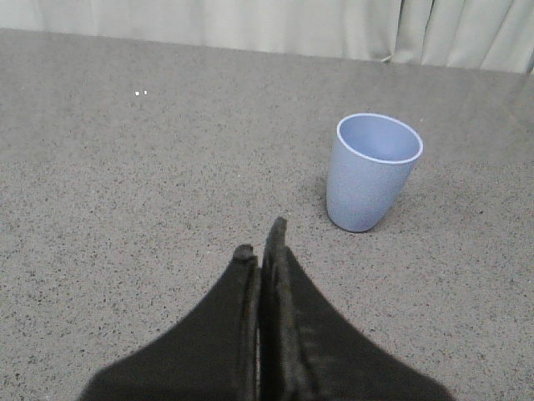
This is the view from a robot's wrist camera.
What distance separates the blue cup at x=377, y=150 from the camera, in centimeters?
42.2 cm
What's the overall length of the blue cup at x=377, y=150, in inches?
4.7 in
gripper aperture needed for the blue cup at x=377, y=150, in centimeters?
6.9 cm
